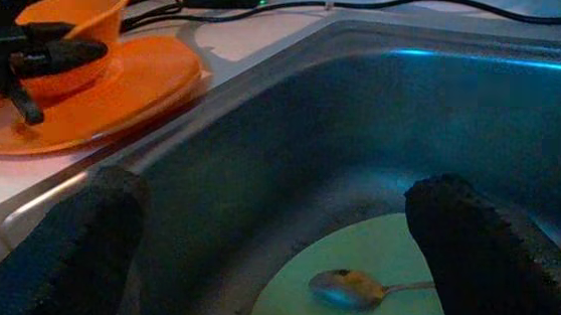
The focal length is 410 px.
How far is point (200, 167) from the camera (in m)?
0.331
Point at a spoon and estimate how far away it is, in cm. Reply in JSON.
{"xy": [349, 290], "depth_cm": 34.0}
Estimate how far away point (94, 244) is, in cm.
7.2
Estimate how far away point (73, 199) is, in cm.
8.0
